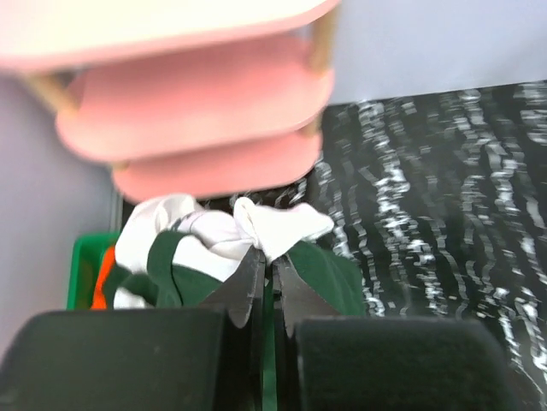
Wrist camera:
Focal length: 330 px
How much further away from here is the spot at (421, 97) than the spot at (96, 378)?
Looks like 66.5 centimetres.
What's the depth of the spot at (338, 114) in this frame?
68.5 centimetres.
How far is the spot at (431, 162) from where the picture was taken?
It's about 63.9 centimetres away.
ok so the spot at (268, 40) and the spot at (524, 34), which one is further away from the camera in this shot
The spot at (524, 34) is the farther one.
Can you tell how far the spot at (191, 359) is from the camera?
The camera is 3.0 centimetres from the spot at (191, 359).
Between the spot at (268, 40) and the spot at (96, 378), what's the distance?
About 54.0 centimetres.
Estimate, in the real 3D scene, the distance from the spot at (421, 97) to the spot at (338, 114).
It comes to 18.3 centimetres.
